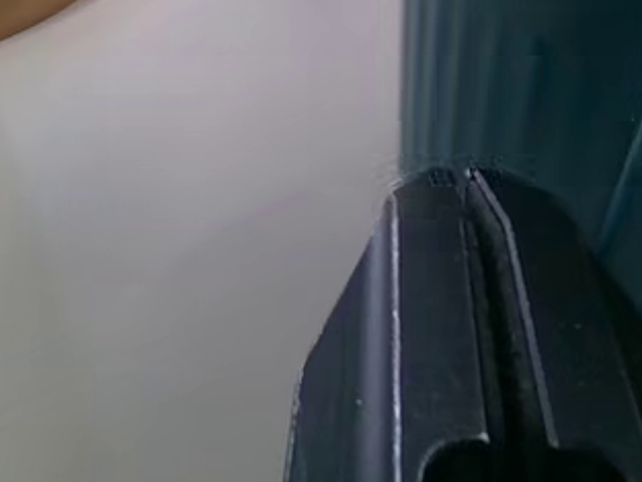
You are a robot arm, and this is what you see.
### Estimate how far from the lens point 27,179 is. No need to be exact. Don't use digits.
Sixteen centimetres.

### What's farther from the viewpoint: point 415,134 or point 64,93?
Point 64,93.

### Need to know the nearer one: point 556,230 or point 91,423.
Point 556,230.

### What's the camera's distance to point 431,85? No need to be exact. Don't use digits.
Eleven centimetres.

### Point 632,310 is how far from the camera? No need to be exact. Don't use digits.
Seven centimetres.

